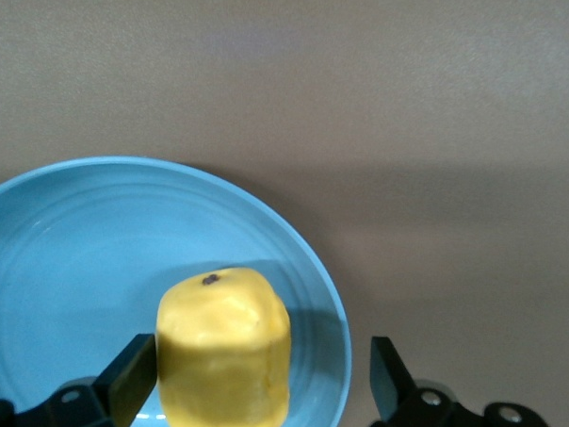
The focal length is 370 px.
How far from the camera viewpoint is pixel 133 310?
7.29 inches

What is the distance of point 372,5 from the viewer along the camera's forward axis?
15.9 centimetres

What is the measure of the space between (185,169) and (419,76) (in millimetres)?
113

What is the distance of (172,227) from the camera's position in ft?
0.576

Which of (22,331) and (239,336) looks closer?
(239,336)

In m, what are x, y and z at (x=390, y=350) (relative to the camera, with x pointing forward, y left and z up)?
(0.132, -0.039, -0.050)

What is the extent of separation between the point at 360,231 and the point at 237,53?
0.101 meters

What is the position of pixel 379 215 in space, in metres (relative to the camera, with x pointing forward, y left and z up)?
(0.179, -0.047, -0.001)

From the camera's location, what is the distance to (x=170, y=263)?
180 mm

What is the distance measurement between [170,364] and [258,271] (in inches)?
2.23

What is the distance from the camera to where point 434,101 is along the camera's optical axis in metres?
0.168

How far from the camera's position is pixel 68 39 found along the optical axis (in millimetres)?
158

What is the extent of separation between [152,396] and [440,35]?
9.04 inches

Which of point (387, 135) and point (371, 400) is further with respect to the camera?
point (371, 400)

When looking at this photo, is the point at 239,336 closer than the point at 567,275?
Yes

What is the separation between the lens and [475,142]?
173 millimetres

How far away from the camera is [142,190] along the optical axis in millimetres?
168

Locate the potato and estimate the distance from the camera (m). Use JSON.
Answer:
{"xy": [225, 360], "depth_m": 0.141}
